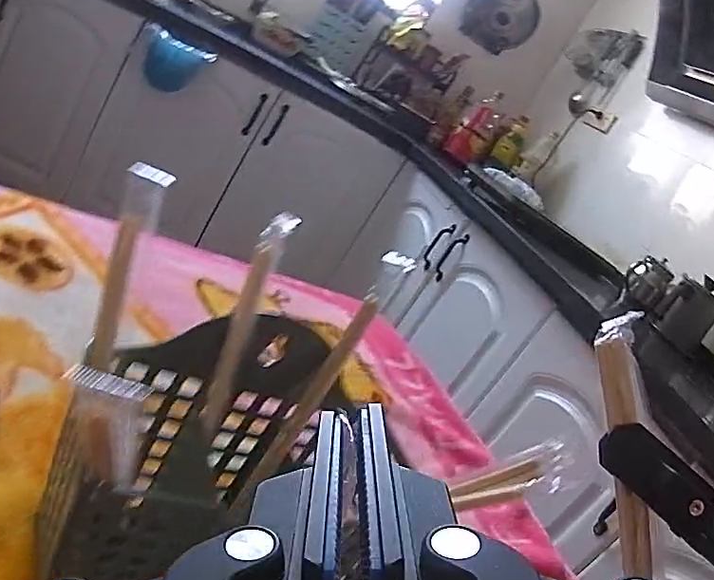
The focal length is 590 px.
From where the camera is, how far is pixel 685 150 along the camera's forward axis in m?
1.478

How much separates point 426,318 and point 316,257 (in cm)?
54.2

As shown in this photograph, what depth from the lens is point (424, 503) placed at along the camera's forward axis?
3.56 inches

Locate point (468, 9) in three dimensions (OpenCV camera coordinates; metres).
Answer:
(0.422, -1.046, 1.990)

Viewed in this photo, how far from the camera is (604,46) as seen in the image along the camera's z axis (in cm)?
191.8

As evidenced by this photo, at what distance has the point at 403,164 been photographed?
1.657 metres

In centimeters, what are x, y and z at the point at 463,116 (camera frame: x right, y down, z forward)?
(38.4, -62.1, 201.3)

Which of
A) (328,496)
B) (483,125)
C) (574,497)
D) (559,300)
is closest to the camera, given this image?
(328,496)

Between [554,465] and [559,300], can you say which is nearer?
[554,465]

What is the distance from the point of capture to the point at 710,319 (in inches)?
45.57

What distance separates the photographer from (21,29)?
1.219 m

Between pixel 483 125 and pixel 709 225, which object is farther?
pixel 483 125

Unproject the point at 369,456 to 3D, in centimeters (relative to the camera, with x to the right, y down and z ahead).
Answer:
(0.2, 3.0, 10.3)

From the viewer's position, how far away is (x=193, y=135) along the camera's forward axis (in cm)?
147.7

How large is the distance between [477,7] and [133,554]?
2186mm

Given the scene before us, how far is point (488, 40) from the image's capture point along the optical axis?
6.720 ft

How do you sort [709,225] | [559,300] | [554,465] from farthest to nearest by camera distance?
[709,225] → [559,300] → [554,465]

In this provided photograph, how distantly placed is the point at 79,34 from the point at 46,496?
1378 millimetres

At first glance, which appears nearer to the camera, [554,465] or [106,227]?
[554,465]

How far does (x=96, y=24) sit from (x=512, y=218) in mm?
1133

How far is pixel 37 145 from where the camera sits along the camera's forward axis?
4.549 feet

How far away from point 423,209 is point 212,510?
132.6cm

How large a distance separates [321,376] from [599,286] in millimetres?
1180
